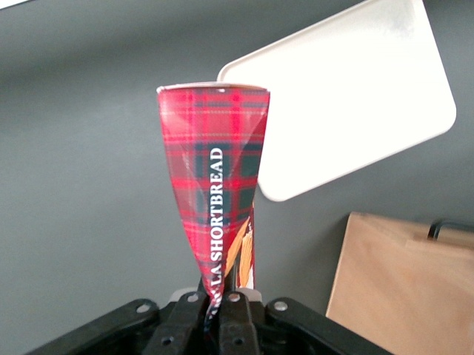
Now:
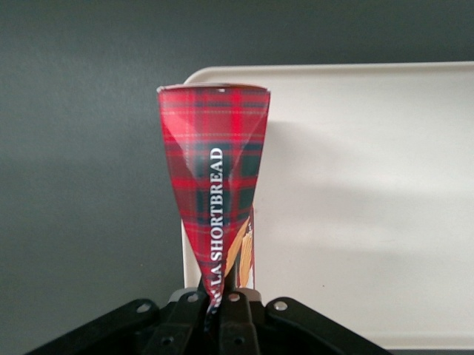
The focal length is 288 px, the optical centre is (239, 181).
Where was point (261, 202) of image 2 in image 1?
[275, 118]
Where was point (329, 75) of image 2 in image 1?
[283, 44]
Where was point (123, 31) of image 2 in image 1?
[178, 64]
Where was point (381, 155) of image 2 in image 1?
[324, 71]
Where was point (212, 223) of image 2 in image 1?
moved
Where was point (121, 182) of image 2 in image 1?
hidden
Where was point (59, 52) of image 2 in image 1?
[152, 87]
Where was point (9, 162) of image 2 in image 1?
[147, 150]
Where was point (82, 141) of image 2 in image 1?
hidden
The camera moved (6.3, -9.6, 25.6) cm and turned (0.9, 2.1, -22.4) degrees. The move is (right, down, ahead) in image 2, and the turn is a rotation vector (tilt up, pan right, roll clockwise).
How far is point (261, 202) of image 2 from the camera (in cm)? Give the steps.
Same point in image 1: (275, 118)
Lens distortion: small
With the camera's turn undone = (275, 118) rotated by (-0.9, -2.1, 22.4) degrees = (285, 139)
Disparity in y = 139 - 202 = -63 px
Pixels from centre = 139 - 181 = -42 px
Depth = (focal length * move down - pixels from centre * move ahead) / disparity = (288 * (-9.6) - (-42) * 25.6) / (-63) = (-2764.8 - (-1075.2)) / (-63) = -1689.6 / (-63) = 26.8 cm
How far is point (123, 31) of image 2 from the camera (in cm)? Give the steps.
Same point in image 1: (178, 64)
Lens distortion: small
With the camera's turn undone = (178, 64) rotated by (-0.9, -2.1, 22.4) degrees = (216, 52)
Disparity in x = 216 - 123 = 93 px
Pixels from centre = 216 - 239 = -23 px
Depth = (focal length * move right - pixels from centre * move ahead) / disparity = (288 * 6.3 - (-23) * 25.6) / 93 = (1814.4 - (-588.8)) / 93 = 2403.2 / 93 = 25.8 cm
